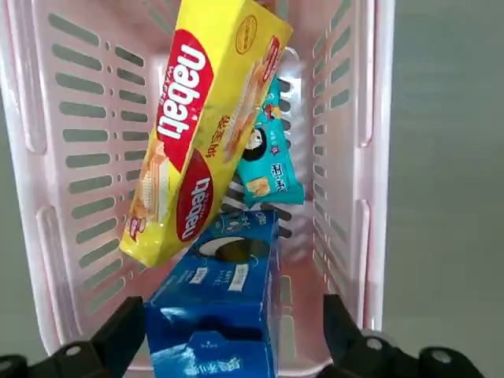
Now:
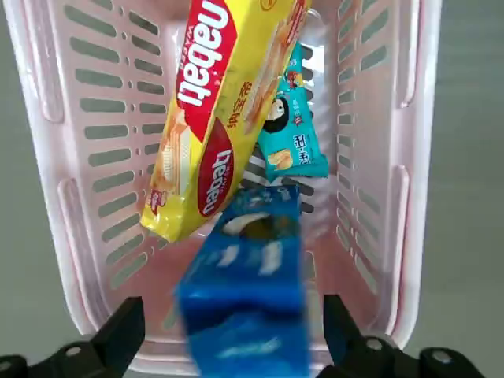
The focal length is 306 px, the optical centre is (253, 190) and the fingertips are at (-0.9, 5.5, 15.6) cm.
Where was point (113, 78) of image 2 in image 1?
[96, 108]
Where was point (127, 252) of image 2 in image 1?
[104, 277]
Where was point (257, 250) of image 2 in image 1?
[229, 270]
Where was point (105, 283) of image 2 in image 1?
[79, 307]
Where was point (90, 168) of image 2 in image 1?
[70, 196]
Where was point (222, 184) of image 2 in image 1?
[201, 210]
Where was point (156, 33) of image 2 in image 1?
[141, 65]
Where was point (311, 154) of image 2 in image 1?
[287, 182]
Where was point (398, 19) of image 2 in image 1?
[357, 69]
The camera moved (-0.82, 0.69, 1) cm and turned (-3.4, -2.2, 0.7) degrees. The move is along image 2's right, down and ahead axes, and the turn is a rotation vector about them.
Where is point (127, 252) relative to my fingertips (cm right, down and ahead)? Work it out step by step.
In image 1: (104, 277)
Lens distortion: small
Without the rotation = (104, 277) rotated by (3.4, 2.2, -0.7) degrees = (121, 258)
Shift in x = 121 - 127 = -6 px, too small to triangulate
Estimated depth ≈ 22.4 cm
Right of the camera = (x - centre x) · depth / focal length = (127 - 253) · 22.4 / 306 = -9.2 cm
Down from the camera = (y - centre y) · depth / focal length = (252 - 190) · 22.4 / 306 = 4.5 cm
Offset = (right, down, depth) - fingertips = (-9.2, 4.5, 22.4) - (-0.9, 5.5, 15.6) = (-8.3, -1.0, 6.8) cm
Between the fingers? no
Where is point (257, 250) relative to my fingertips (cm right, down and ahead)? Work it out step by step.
In image 1: (229, 270)
Lens distortion: small
Without the rotation = (229, 270) rotated by (3.4, 2.2, -0.7) degrees = (242, 251)
Shift in x = 242 - 257 = -15 px
Pixels from centre = 242 - 253 = -11 px
Depth = (focal length · move right - pixels from centre · move ahead) / shift = (306 · (-0.82) - (-11) · 1) / (-15) = (-250.92 - (-11)) / (-15) = -239.92 / (-15) = 16.0 cm
Right of the camera = (x - centre x) · depth / focal length = (257 - 253) · 16.0 / 306 = 0.2 cm
Down from the camera = (y - centre y) · depth / focal length = (250 - 190) · 16.0 / 306 = 3.1 cm
Offset = (right, down, depth) - fingertips = (0.2, 3.1, 16.0) - (-0.9, 5.5, 15.6) = (1.1, -2.4, 0.4) cm
Between the fingers? no
